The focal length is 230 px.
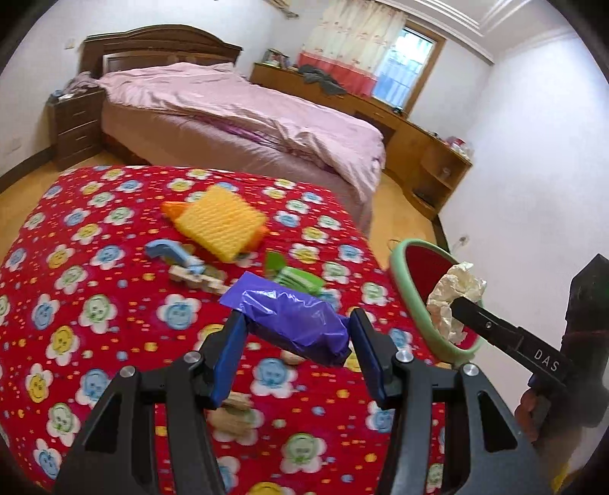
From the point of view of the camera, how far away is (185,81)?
129.6 cm

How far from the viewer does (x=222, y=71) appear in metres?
1.886

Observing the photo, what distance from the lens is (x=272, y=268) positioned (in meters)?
0.241

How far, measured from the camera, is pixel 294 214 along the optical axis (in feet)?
1.218

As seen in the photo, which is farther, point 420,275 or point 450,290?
point 420,275

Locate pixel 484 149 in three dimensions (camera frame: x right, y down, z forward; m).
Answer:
(1.763, -0.985, 1.585)

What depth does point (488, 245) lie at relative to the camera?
1.175 meters

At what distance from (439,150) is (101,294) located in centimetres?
288.9

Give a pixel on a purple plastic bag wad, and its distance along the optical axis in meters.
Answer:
(289,316), 0.113 meters

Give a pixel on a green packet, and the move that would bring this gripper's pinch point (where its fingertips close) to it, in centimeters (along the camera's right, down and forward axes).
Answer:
(297,278), offset (-0.4, -0.7, 11.6)

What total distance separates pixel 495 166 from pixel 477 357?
1510 millimetres

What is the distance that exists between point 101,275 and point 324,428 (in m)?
0.260

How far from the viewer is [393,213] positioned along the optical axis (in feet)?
6.640

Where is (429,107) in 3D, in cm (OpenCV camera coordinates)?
(178.0, -201.7, 245.7)

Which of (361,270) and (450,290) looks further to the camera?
(361,270)

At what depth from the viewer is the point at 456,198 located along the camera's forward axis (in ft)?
6.214

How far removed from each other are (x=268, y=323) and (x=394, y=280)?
255 millimetres

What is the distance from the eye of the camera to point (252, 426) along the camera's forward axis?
0.464 feet

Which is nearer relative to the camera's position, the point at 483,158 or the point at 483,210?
the point at 483,210

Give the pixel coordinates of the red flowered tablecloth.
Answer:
[95, 305]

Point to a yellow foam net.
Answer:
(221, 225)
